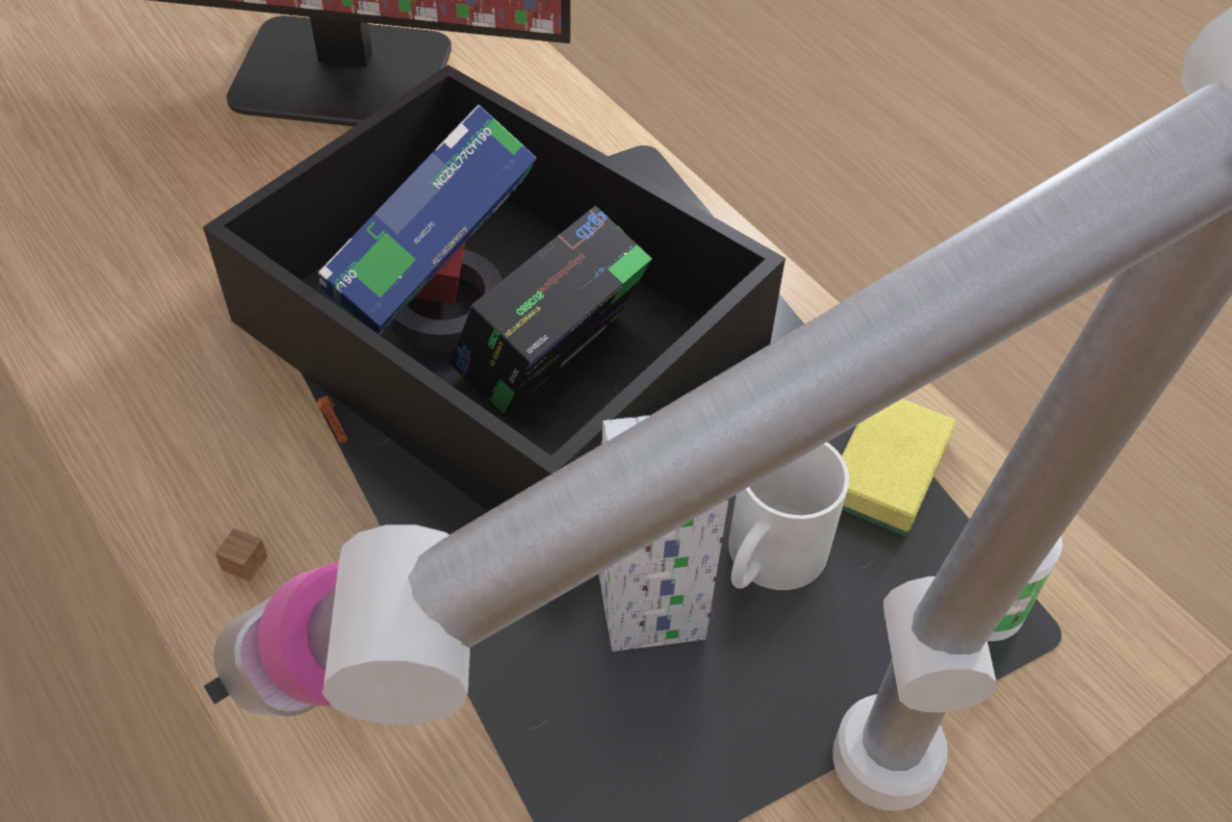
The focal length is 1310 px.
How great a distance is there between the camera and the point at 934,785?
3.055 feet

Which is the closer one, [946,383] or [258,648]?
[258,648]

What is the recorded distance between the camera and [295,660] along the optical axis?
60.8 centimetres

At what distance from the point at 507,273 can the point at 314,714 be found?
0.472 metres

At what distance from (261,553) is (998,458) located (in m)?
0.629

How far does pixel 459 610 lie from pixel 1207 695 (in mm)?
1704

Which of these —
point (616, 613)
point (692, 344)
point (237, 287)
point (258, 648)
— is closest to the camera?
point (258, 648)

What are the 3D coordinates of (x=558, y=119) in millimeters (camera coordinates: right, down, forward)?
(-62, -314, 1411)

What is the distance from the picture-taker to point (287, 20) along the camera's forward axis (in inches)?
58.72

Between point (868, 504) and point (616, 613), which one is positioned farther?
point (868, 504)

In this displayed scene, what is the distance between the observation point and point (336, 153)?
1.191 meters

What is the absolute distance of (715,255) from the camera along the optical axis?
115.8 centimetres

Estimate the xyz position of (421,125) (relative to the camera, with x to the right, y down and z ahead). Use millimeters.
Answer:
(-188, -276, 1267)

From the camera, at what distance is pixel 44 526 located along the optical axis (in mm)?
2052

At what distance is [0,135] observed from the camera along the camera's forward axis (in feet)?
4.502

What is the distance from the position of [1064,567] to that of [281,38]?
1.004 meters

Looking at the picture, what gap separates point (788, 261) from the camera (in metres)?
1.287
